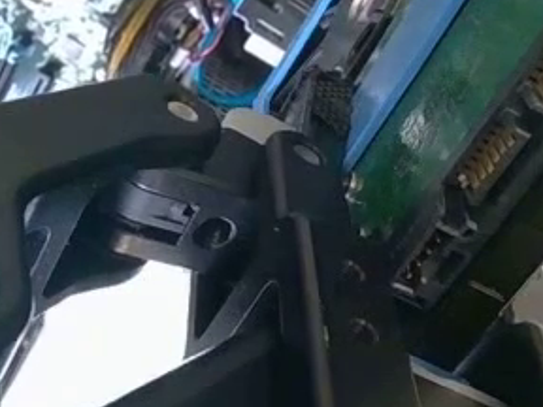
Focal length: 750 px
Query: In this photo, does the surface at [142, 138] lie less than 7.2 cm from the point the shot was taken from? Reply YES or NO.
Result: NO
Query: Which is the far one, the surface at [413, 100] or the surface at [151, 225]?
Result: the surface at [413, 100]
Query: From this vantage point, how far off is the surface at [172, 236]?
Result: 10.7 cm
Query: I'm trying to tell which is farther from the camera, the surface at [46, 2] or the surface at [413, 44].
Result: the surface at [46, 2]
